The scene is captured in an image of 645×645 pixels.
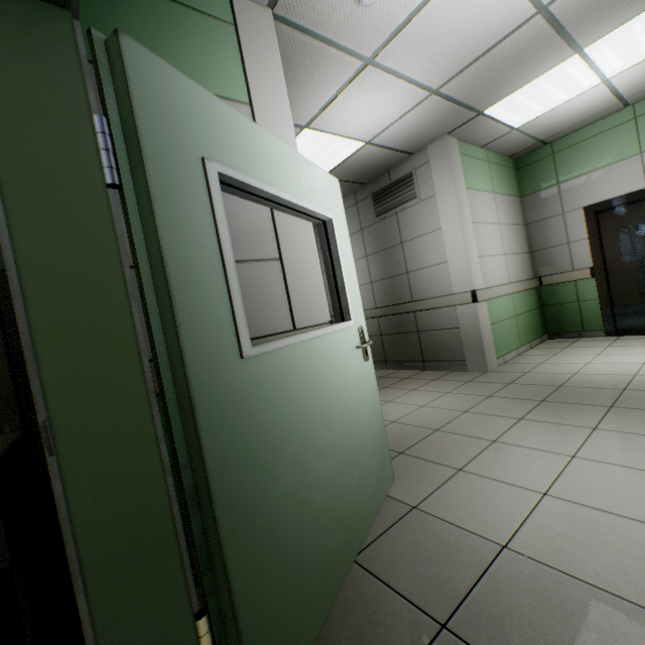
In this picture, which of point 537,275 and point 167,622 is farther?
point 537,275

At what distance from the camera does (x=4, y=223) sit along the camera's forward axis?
74 centimetres

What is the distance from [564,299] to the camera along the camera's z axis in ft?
18.2

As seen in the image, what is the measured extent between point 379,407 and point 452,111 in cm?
371

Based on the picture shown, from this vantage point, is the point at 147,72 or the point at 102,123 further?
the point at 147,72

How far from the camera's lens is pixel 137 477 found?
80 centimetres

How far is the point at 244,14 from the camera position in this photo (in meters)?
2.06

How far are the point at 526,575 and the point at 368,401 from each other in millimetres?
1022

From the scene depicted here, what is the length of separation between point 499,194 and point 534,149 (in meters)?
1.14

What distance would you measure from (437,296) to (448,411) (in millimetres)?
2080

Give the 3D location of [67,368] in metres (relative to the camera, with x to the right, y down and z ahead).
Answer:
(-0.58, 0.10, 0.74)

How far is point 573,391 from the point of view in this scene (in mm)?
3164

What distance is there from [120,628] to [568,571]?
1.58 m

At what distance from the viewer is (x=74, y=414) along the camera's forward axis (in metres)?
0.74

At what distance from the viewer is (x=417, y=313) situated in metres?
5.21

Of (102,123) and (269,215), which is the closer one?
(102,123)

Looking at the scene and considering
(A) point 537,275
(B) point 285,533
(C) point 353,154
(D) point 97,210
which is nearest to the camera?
(D) point 97,210

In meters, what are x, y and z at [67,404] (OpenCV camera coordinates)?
(-0.58, 0.19, 0.73)

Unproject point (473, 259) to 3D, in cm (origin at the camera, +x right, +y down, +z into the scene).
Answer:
(210, -88, 450)

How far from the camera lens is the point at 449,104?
12.1ft

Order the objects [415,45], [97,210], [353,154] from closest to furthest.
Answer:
[97,210] < [415,45] < [353,154]

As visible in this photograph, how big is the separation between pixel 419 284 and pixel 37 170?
4879 millimetres

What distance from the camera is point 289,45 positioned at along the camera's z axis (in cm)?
249
